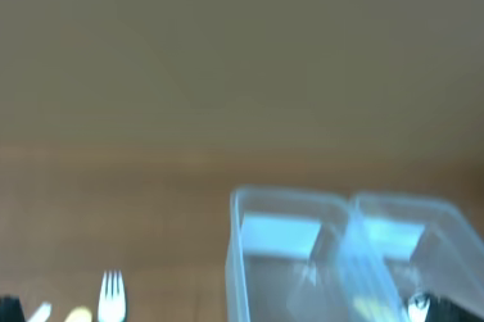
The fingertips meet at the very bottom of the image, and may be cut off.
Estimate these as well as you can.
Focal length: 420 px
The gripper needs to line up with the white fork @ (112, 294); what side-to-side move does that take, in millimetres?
115 left
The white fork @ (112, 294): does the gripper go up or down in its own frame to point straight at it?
down
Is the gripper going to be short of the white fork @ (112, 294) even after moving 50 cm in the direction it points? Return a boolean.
False
